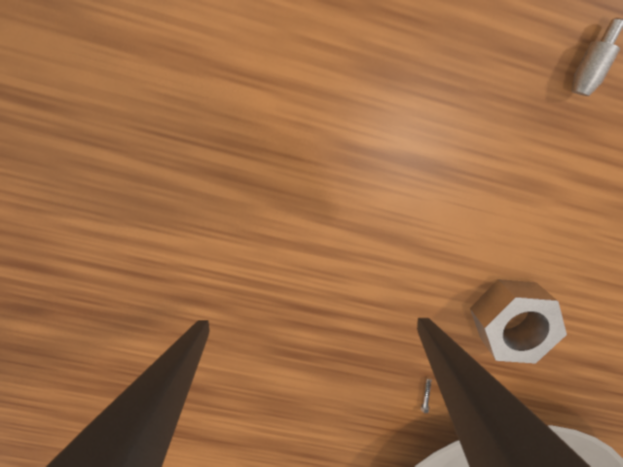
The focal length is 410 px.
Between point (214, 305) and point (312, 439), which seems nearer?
point (214, 305)

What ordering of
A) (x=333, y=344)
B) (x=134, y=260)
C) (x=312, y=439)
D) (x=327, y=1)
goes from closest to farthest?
(x=327, y=1)
(x=134, y=260)
(x=333, y=344)
(x=312, y=439)

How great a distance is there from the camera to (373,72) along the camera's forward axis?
187 mm

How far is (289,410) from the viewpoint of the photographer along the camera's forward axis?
10.03 inches

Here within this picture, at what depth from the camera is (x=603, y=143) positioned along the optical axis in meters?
0.202

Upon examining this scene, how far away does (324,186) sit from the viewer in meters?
0.205

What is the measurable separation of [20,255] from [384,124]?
196 millimetres

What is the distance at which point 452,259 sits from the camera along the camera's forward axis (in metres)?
0.222

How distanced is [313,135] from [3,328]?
0.200 m

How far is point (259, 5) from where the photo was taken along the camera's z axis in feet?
0.578

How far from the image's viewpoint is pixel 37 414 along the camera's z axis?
0.820 ft

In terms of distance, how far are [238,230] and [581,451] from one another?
248 mm

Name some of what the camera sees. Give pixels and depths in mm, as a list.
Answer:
- nut (529, 331): 229 mm
- bolt (426, 396): 250 mm
- plug (598, 60): 178 mm

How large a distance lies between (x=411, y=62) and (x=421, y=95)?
0.015 meters

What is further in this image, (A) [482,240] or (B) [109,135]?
(A) [482,240]

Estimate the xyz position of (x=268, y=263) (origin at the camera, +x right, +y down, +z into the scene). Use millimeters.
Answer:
(-23, 16, 219)

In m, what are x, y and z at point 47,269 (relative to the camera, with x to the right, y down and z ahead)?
(-0.138, 0.019, 0.217)

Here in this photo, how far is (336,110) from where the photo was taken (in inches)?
7.58
